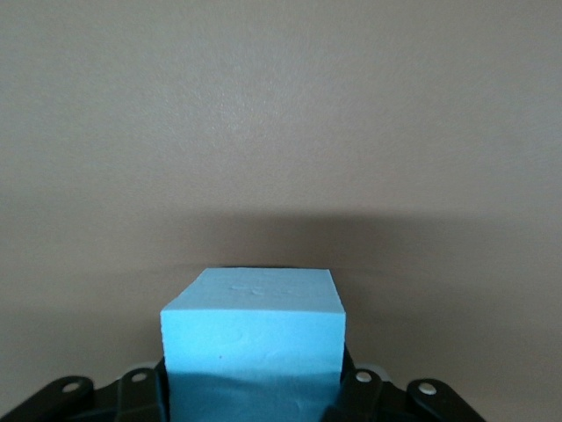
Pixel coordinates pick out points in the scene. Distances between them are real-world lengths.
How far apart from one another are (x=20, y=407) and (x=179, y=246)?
90 millimetres

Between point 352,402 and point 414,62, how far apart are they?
147mm

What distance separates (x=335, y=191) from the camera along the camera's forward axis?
17.1cm

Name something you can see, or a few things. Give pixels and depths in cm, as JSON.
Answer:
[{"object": "blue block", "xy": [253, 344], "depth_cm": 11.0}]

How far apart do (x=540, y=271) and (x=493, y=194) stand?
5.0 centimetres

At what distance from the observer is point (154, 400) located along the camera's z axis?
0.096 m

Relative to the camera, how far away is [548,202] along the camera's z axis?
0.171 meters

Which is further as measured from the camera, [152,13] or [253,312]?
[152,13]

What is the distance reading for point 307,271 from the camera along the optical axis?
0.164 meters

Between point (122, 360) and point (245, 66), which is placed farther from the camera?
point (122, 360)

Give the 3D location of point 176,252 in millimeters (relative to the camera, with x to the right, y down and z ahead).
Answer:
(-56, 20, 177)

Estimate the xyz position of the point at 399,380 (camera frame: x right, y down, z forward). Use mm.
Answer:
(65, 92, 189)

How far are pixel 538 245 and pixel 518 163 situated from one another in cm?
4.5

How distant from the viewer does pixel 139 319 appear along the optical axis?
184 millimetres

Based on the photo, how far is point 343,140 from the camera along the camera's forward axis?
16.6 centimetres

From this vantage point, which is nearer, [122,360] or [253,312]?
[253,312]

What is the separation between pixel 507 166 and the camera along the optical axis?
0.168m

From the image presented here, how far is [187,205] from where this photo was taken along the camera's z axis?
6.79 inches
